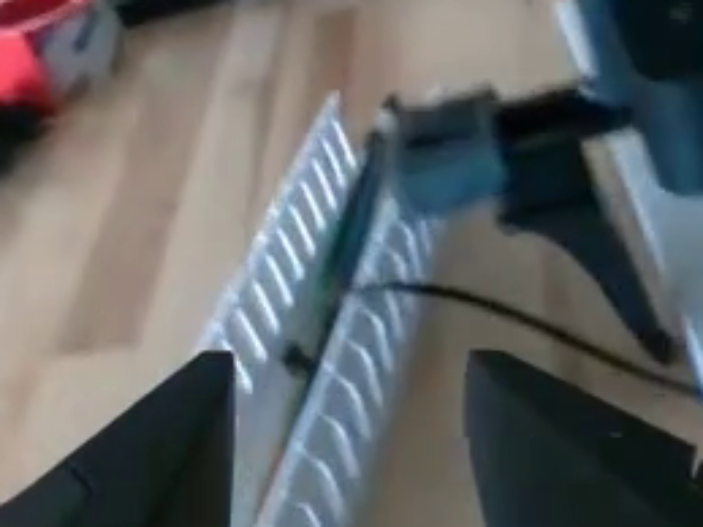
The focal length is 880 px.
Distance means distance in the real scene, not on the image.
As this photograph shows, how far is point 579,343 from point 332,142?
0.125 meters

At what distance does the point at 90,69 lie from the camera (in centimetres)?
56.2

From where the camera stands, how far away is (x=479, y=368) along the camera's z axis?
4.17 inches

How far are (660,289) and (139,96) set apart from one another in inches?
13.76

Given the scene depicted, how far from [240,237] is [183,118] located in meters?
0.130

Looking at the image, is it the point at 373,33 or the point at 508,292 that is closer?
the point at 508,292

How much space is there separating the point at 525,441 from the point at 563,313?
23.2 centimetres

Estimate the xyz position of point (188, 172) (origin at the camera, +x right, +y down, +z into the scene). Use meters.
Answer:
(-0.086, -0.048, 0.457)

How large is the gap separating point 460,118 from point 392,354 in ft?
0.303

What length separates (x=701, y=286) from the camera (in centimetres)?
30.0

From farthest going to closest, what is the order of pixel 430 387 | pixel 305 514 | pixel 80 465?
pixel 430 387 → pixel 305 514 → pixel 80 465

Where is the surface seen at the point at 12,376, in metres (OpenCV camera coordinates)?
(-0.150, 0.050, 0.378)

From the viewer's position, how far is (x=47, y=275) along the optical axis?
0.427 meters

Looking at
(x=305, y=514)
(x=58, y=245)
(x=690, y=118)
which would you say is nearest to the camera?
(x=690, y=118)

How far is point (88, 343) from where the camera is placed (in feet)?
1.243

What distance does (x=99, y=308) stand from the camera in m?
0.395

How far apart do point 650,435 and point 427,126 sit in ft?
0.636

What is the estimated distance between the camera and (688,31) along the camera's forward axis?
19.4 centimetres

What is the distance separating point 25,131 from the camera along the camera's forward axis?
53.8 centimetres

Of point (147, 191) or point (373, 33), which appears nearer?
point (147, 191)

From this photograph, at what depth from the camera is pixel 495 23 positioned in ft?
1.565

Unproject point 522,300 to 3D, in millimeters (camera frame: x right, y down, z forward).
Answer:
(61, 13, 326)

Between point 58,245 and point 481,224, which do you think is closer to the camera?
point 481,224
